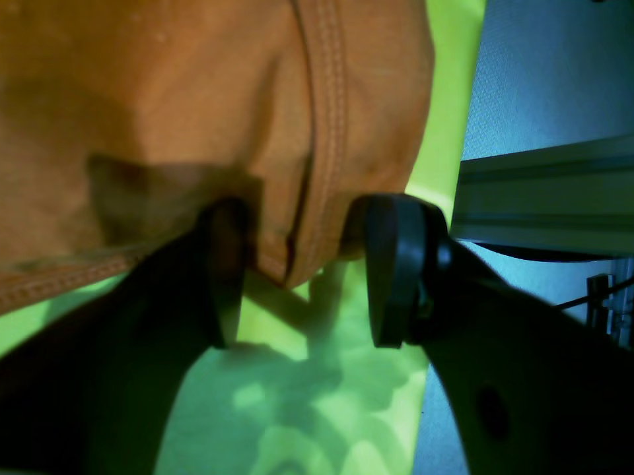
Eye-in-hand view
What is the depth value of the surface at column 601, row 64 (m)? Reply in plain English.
Maybe 1.356 m.
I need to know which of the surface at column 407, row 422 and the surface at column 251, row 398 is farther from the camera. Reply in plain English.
The surface at column 407, row 422 is the farther one.
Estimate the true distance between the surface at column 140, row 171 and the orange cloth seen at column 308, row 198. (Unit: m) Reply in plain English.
Straight line: 0.051 m.
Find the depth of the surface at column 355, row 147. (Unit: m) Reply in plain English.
I'd estimate 0.115 m.
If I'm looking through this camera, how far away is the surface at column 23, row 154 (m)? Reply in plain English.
The depth is 0.096 m.
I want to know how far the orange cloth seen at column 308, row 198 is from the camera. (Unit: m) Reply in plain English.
Approximately 0.115 m.
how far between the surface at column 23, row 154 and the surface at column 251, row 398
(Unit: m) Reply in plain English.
Straight line: 0.101 m.
